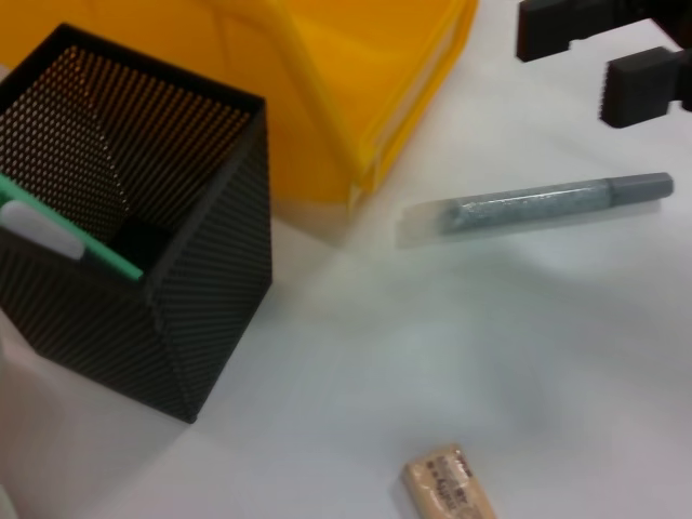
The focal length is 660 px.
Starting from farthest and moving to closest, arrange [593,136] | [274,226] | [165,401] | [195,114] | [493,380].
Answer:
[593,136] > [274,226] > [493,380] > [165,401] > [195,114]

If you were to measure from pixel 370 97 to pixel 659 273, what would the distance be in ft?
0.533

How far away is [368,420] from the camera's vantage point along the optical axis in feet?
0.844

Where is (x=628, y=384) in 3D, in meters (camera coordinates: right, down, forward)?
(0.118, 0.050, 0.271)

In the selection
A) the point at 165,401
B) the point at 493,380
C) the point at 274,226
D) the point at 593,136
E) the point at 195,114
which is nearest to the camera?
the point at 195,114

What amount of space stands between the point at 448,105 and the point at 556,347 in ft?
0.466

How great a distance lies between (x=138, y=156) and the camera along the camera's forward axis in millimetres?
245

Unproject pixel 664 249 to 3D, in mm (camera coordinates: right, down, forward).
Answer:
(150, -6, 308)

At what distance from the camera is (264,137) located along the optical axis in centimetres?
20.3

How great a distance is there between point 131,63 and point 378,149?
10.0 cm

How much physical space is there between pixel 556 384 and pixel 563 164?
0.389ft

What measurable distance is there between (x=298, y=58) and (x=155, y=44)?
0.071 meters

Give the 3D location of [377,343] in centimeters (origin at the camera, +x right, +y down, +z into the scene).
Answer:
(1.6, 3.4, 27.4)

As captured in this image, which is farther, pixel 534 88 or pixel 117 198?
pixel 534 88

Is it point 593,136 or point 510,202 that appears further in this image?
point 593,136

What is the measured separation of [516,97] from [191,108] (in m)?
0.205

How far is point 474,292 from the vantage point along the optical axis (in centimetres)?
29.0

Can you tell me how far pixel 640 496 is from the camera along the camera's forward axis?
9.77 inches

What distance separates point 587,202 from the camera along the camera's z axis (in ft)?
1.008

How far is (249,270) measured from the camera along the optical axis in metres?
0.244

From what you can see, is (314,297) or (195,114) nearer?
(195,114)

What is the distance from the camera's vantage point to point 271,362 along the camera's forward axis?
0.267 metres

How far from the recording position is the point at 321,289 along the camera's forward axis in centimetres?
28.6
